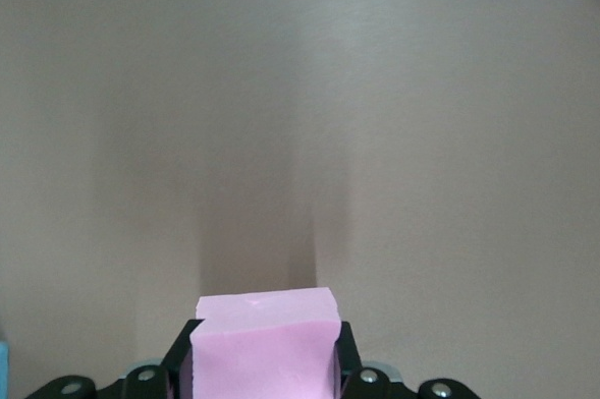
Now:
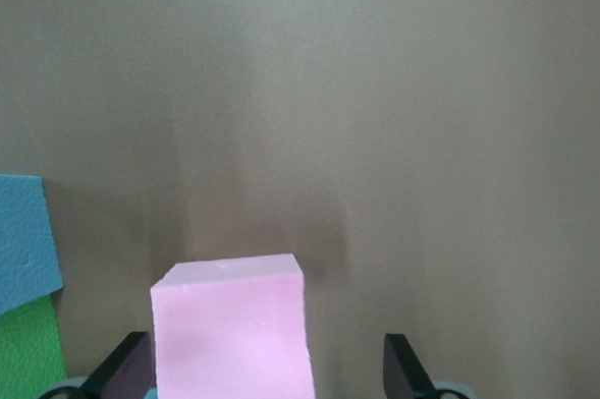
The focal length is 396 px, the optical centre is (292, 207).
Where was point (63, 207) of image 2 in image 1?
[22, 374]
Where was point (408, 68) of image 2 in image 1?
[368, 300]
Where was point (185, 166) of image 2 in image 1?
[141, 357]
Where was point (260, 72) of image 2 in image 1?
[226, 282]
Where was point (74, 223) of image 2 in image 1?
[29, 391]
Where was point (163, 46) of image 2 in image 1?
[143, 242]
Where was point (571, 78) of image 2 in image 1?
[529, 335]
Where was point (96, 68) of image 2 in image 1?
[79, 252]
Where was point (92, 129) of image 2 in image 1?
[64, 307]
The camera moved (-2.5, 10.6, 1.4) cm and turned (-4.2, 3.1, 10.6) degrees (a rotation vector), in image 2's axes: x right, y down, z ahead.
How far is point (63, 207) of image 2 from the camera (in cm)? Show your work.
Same point in image 1: (22, 374)
Lens distortion: small
With the camera's turn undone = (22, 374) rotated by (4.2, -3.1, -10.6) degrees = (33, 395)
Shift in y = 395 - 207 = 188 px
Pixels from centre = 395 - 207 = 188 px
Depth = (focal length · move down - pixels from centre · move ahead) / shift = (396 · 10.6 - 188 · 1.4) / 188 = (4197.6 - 263.2) / 188 = 3934.4 / 188 = 20.9 cm
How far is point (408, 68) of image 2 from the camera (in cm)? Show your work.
Same point in image 1: (368, 300)
Lens distortion: small
With the camera's turn undone = (368, 300) rotated by (4.2, -3.1, -10.6) degrees = (358, 256)
Shift in y = 256 - 68 = 188 px
Pixels from centre = 256 - 207 = 49 px
Depth = (focal length · move down - pixels from centre · move ahead) / shift = (396 · 10.6 - 49 · 1.4) / 188 = (4197.6 - 68.6) / 188 = 4129 / 188 = 22.0 cm
